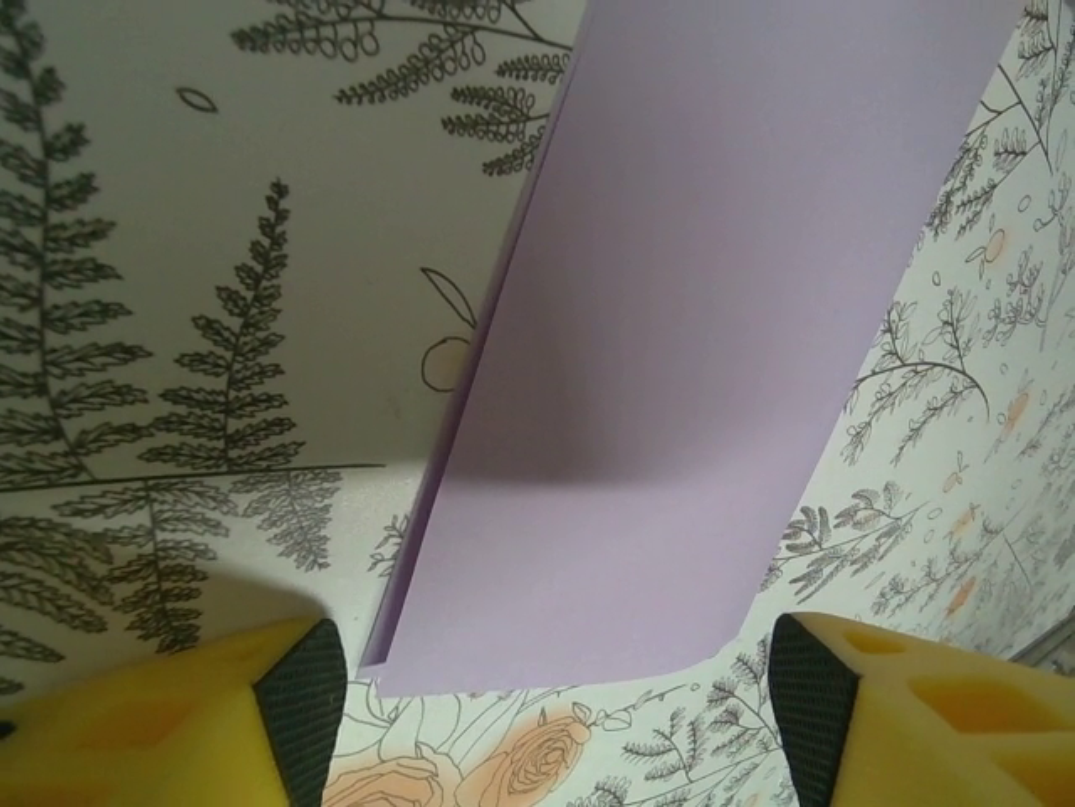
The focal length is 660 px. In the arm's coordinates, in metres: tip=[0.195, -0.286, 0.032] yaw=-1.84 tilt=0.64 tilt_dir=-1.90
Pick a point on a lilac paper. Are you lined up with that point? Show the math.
Lilac paper: at (748, 160)
Where the gripper would land if lowered straight down: (486, 572)
Error right in the picture ≈ 0.052 m
Error up in the picture ≈ 0.059 m
Picture right, in the arm's axes = (cos(yaw), sin(yaw)) = (cos(-1.84), sin(-1.84)) = (-0.266, -0.964)
Picture up, in the arm's axes = (-sin(yaw), cos(yaw)) = (0.964, -0.266)
Move = error right * picture right + error up * picture up = 0.052 * (-0.266, -0.964) + 0.059 * (0.964, -0.266) = (0.043, -0.066) m
New position = tip + move = (0.195, -0.286) + (0.043, -0.066) = (0.238, -0.352) m
Length of the move = sqrt(0.043^2 + (-0.066)^2) = 0.079 m
Lined up (within 0.02 m)? 0.079 >= 0.02, so no
